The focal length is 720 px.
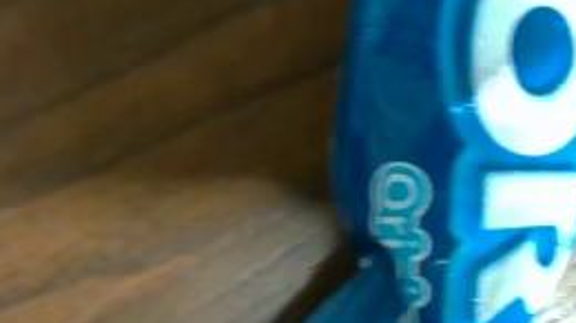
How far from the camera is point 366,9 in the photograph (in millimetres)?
105

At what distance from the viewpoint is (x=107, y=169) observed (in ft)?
0.459

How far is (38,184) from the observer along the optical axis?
0.142 meters

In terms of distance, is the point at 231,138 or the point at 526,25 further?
the point at 231,138

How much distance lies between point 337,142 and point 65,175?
0.182 ft

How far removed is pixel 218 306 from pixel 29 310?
0.035m

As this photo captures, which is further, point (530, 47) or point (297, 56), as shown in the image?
point (297, 56)

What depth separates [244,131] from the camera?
0.136 meters

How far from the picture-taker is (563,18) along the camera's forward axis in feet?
0.311

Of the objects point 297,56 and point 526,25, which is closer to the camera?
point 526,25

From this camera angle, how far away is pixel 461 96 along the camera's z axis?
98 mm

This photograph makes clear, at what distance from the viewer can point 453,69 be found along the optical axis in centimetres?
9.8

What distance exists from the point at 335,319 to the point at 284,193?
1.03 inches

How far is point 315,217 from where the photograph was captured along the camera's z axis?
13.8 cm

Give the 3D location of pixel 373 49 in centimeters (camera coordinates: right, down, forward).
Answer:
(1.3, -1.6, 10.4)

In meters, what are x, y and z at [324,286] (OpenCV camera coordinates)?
(0.008, 0.024, 0.140)

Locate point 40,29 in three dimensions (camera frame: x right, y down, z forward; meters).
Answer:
(-0.043, -0.023, 0.137)

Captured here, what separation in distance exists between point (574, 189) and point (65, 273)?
96 mm

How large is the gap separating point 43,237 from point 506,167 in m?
0.089

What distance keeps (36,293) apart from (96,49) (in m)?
0.048

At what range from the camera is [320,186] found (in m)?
0.137
